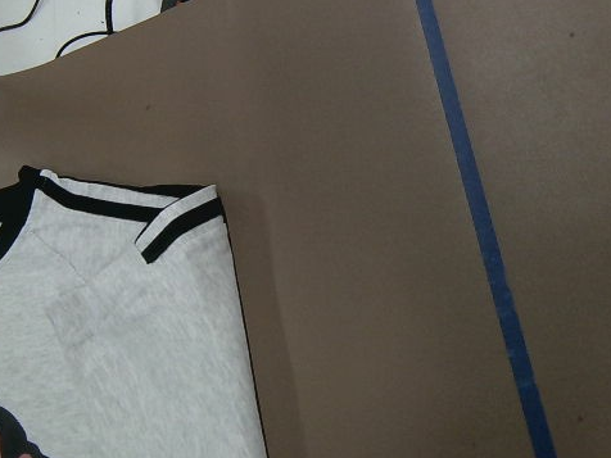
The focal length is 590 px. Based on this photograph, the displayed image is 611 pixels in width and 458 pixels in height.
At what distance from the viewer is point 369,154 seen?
1.242 feet

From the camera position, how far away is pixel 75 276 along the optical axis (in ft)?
1.423

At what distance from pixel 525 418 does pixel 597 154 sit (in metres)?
0.149

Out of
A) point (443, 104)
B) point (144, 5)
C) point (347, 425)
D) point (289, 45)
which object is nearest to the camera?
point (347, 425)

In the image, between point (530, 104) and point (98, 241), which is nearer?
point (530, 104)

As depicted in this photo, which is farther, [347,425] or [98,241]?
[98,241]

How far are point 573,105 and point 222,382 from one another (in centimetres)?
26.0

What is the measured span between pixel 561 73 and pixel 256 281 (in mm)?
224

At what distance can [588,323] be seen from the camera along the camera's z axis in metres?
0.312

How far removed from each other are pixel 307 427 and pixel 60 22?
0.539m

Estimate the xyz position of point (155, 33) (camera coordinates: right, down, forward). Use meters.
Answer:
(-0.119, -0.155, 0.466)

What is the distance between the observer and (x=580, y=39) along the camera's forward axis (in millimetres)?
349

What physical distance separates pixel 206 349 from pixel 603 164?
25.2cm

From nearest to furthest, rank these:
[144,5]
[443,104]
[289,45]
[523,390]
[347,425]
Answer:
[523,390] → [347,425] → [443,104] → [289,45] → [144,5]

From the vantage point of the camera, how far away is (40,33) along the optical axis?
66.3cm

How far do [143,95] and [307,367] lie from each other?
0.246 m

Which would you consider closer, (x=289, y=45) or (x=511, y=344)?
(x=511, y=344)

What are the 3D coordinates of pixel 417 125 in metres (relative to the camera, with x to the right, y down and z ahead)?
(0.070, -0.065, 0.372)

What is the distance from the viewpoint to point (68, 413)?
0.408 meters

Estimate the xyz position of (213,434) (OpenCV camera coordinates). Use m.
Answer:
(-0.055, 0.123, 0.355)

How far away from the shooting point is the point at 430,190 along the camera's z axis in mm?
359

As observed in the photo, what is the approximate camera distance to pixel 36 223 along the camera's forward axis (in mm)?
455

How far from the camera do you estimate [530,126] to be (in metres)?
0.347
